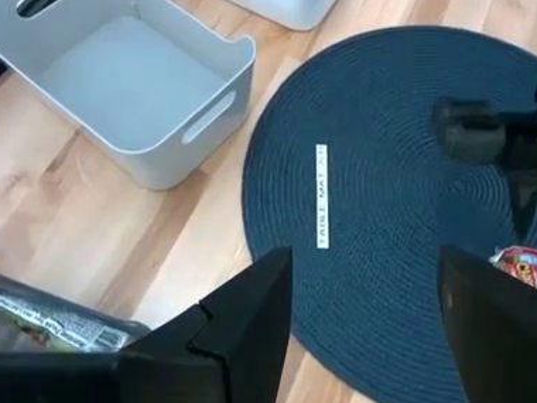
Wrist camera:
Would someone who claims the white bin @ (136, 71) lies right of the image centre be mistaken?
yes
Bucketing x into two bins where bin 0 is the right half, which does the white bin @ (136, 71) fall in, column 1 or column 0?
column 1
